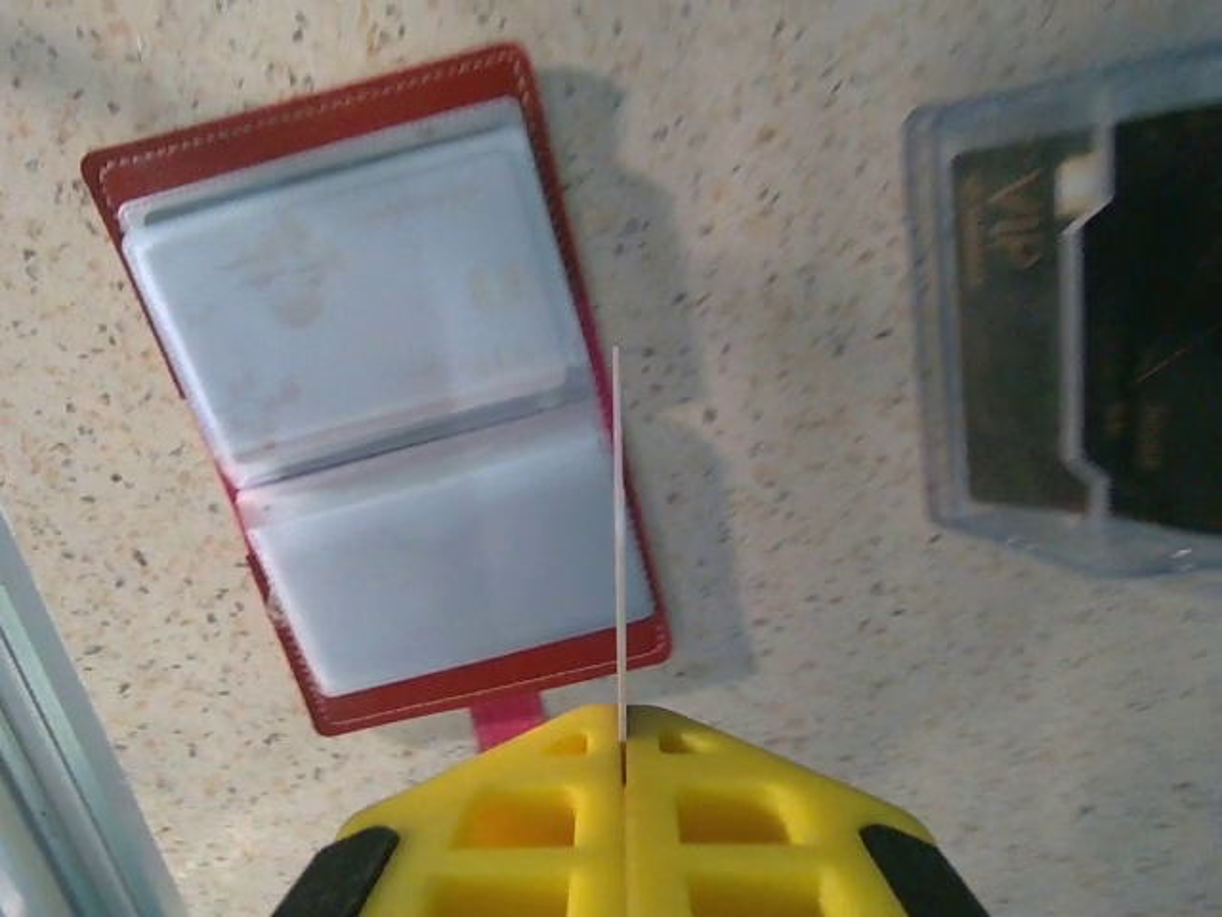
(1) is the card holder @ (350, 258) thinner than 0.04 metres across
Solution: No.
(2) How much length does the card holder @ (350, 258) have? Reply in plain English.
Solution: Around 0.156 metres long.
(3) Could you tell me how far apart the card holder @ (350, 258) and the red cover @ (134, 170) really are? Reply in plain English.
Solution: Roughly 0.052 metres.
